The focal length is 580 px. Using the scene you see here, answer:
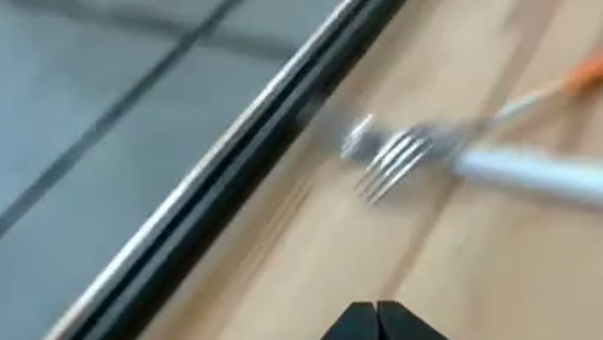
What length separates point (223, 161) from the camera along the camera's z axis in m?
0.303

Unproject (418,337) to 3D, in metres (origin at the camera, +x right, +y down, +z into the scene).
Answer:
(0.018, 0.025, 0.084)

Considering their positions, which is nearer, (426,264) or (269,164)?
(426,264)

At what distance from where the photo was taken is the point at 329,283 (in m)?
0.255

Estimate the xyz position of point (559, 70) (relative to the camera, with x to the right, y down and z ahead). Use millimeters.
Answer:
(143, -55, 319)

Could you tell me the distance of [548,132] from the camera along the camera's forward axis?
28.9 centimetres

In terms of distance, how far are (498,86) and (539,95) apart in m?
0.023

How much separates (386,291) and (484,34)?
7.43 inches

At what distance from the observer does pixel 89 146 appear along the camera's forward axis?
182.2 centimetres

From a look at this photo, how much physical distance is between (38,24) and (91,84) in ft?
1.988

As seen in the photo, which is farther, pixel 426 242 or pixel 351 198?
pixel 351 198

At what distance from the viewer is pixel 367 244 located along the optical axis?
26.6 centimetres

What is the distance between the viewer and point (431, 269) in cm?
24.9

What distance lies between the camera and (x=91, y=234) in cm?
155.7

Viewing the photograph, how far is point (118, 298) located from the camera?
257 millimetres

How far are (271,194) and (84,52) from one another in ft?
6.970

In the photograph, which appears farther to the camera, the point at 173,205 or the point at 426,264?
the point at 173,205

